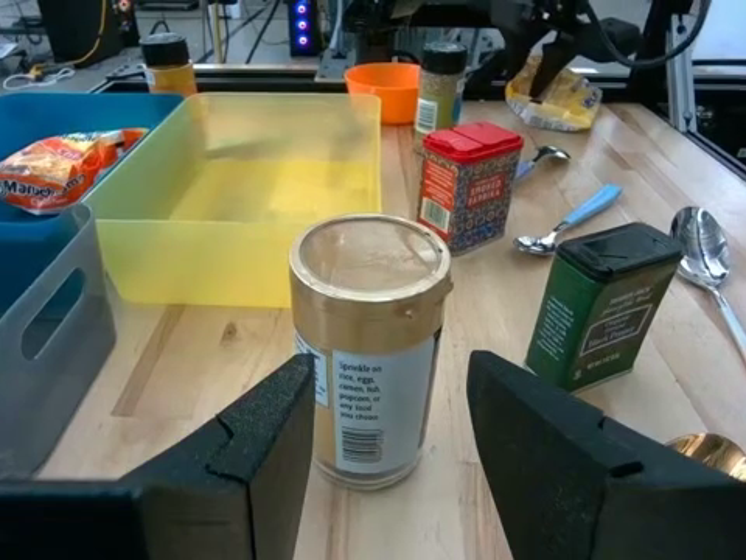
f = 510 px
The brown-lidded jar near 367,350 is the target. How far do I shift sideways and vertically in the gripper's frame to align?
Left by 0.003 m / down by 0.025 m.
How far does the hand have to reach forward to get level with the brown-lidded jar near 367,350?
0.060 m.
